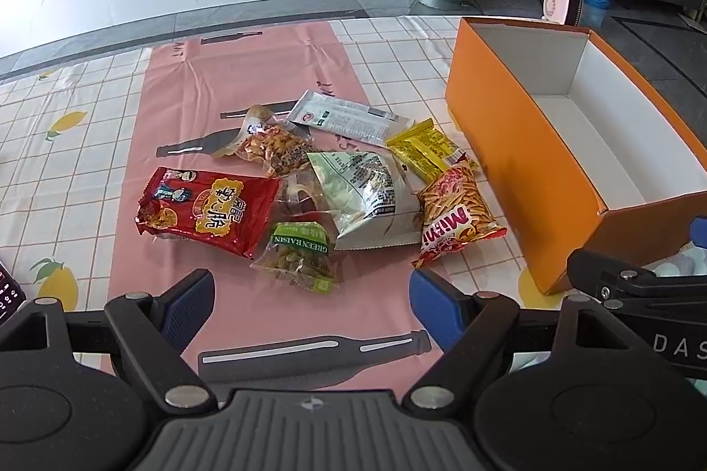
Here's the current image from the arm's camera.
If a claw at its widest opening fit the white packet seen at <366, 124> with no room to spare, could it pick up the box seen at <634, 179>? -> No.
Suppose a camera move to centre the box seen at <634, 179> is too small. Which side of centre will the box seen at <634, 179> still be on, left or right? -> Right.
